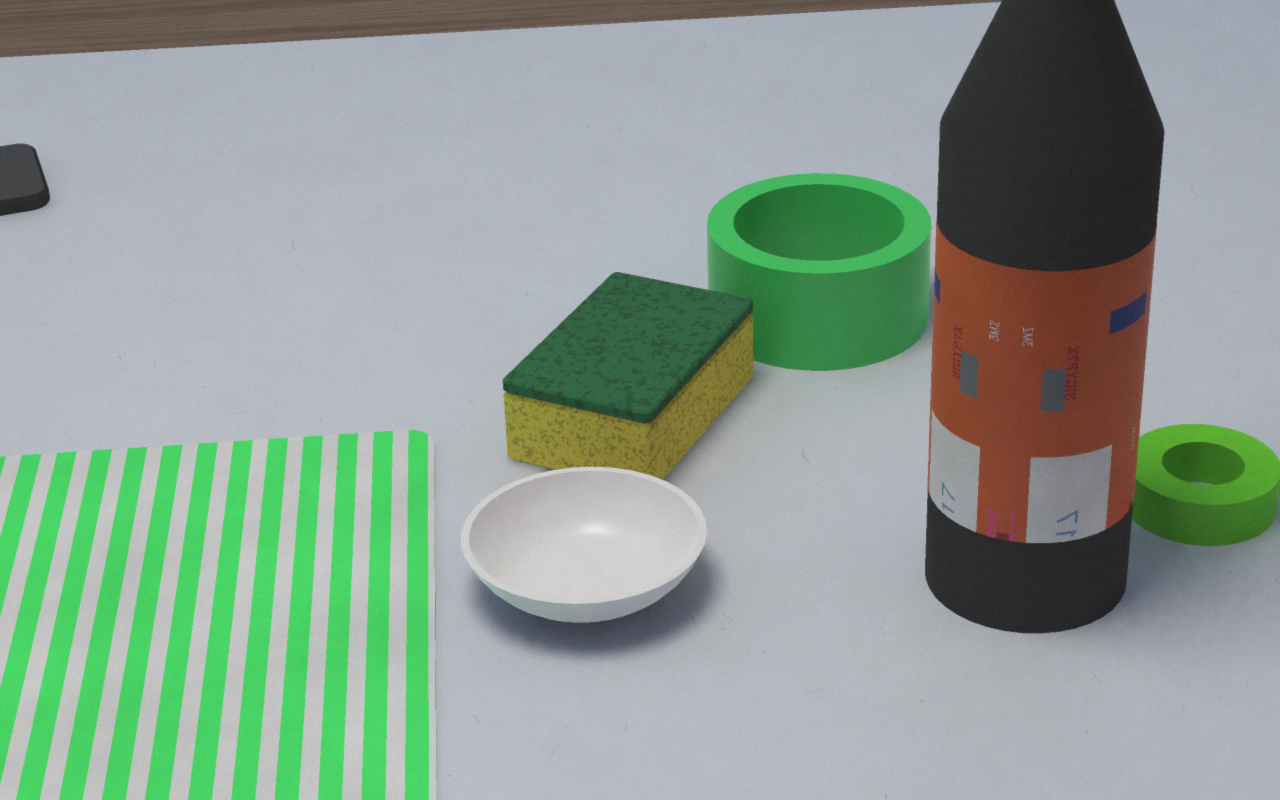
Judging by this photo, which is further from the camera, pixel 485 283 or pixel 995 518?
pixel 485 283

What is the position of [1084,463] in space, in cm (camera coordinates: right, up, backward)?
(15.7, -2.2, -87.4)

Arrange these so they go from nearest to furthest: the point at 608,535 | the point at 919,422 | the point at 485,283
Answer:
the point at 608,535 → the point at 919,422 → the point at 485,283

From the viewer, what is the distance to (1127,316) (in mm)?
852

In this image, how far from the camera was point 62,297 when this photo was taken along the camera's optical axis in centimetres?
116.1

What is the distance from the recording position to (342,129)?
1316mm

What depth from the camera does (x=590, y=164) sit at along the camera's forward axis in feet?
4.162

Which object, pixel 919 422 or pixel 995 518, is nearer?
pixel 995 518

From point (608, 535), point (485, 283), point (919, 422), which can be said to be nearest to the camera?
point (608, 535)

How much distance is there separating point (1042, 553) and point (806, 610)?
0.304 ft

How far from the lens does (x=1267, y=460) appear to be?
0.970 meters

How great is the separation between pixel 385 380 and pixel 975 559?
30.4cm

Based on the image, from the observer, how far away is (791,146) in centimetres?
128.0

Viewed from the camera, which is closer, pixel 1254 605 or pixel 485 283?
pixel 1254 605

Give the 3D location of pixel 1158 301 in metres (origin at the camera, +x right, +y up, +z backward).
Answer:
(0.236, 0.045, -1.124)

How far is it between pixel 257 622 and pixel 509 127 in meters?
0.453

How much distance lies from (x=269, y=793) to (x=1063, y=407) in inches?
11.95

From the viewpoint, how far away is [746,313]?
1051mm

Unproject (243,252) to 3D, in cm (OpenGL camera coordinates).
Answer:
(-19.1, 7.1, -119.5)

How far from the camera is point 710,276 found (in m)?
1.101

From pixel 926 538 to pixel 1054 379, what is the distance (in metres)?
0.106

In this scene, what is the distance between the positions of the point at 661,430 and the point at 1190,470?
212 millimetres

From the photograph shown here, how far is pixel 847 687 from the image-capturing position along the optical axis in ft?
2.902
